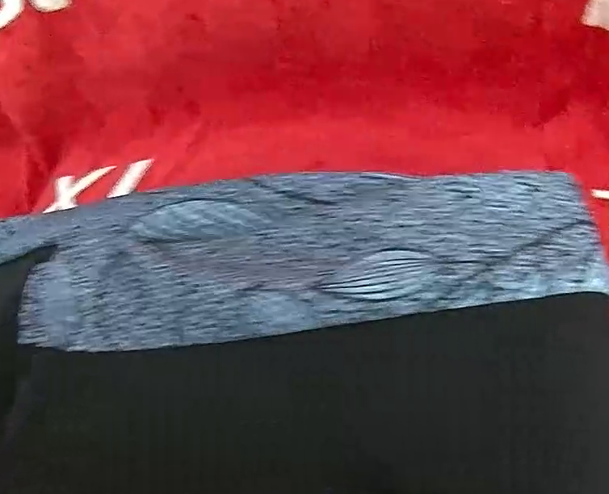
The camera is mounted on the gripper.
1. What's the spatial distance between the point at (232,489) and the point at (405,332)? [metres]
~0.068 metres
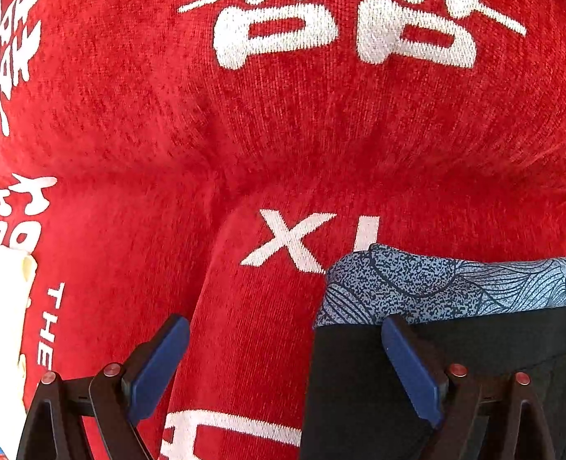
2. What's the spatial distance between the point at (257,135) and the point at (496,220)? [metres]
~0.208 metres
